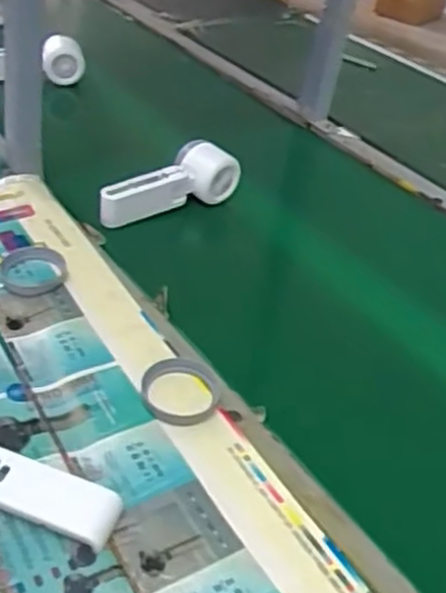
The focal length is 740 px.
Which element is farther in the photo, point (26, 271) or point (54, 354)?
point (26, 271)

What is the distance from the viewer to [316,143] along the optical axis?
1010 mm

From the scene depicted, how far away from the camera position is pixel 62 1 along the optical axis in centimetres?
140.2

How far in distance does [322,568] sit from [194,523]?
83mm

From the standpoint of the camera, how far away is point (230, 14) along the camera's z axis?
1364 mm

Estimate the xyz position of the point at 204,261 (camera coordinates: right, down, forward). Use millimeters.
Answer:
(-22, -41, 847)

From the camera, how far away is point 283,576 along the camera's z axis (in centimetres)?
46.2

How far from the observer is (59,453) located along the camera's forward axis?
1.663ft

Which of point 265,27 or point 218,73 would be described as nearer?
point 218,73

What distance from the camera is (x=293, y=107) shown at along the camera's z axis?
1.04 m

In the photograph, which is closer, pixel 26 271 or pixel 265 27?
pixel 26 271

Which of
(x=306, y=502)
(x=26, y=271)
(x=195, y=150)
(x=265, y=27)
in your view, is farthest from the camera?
(x=265, y=27)

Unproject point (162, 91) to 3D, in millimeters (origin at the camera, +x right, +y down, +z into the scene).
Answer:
(-91, -305, 1088)

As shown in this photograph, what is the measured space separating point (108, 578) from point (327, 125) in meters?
0.73

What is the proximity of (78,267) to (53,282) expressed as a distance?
32 millimetres

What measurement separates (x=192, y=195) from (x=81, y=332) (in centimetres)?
26.4

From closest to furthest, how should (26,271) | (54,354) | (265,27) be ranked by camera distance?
(54,354) < (26,271) < (265,27)

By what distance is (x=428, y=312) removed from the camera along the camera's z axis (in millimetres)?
772

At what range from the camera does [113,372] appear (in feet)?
1.89

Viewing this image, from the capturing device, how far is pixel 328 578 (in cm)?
46.5

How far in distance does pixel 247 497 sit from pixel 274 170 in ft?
1.72

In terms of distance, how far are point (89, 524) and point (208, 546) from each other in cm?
7.6

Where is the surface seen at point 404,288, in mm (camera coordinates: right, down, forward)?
(188, -9, 797)
